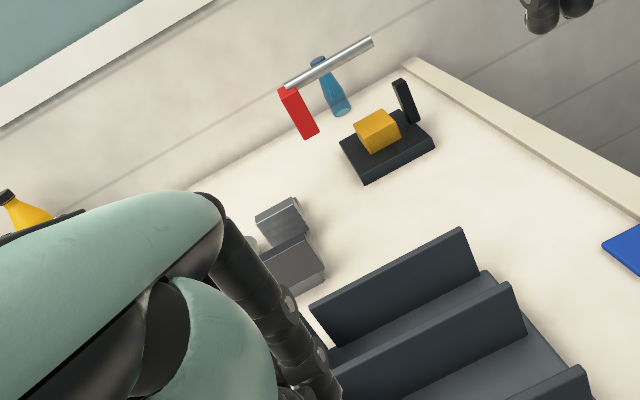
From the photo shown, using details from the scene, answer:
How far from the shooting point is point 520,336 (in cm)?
38.3

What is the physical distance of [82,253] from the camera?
0.075m

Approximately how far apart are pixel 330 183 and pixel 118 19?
0.526 m

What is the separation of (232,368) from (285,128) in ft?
3.164

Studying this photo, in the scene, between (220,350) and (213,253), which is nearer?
(220,350)

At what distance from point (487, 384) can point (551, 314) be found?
0.096m

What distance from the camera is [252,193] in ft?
2.874

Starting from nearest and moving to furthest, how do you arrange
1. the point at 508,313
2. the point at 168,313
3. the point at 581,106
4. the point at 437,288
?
the point at 168,313
the point at 508,313
the point at 437,288
the point at 581,106

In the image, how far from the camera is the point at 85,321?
6.5cm

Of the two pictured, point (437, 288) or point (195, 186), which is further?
point (195, 186)

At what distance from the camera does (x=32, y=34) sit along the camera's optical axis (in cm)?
84.0

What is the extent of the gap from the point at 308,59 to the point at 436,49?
0.300 meters

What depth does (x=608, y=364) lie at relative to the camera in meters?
0.353

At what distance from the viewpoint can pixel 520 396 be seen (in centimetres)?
28.4

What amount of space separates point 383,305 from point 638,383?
21.4 cm

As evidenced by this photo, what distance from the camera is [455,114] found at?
2.460ft

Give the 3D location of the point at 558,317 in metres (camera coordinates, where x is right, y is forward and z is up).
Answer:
(0.219, 0.401, -0.108)

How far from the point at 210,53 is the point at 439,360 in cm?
77.6

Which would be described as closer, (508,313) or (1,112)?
(508,313)

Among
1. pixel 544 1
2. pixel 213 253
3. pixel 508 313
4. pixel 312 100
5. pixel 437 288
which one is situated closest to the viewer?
pixel 213 253

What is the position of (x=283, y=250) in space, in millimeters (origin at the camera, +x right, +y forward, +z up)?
(-46, 546, -63)

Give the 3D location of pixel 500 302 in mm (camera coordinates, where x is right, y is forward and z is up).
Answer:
(147, 356, -83)

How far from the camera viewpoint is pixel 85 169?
0.987 meters
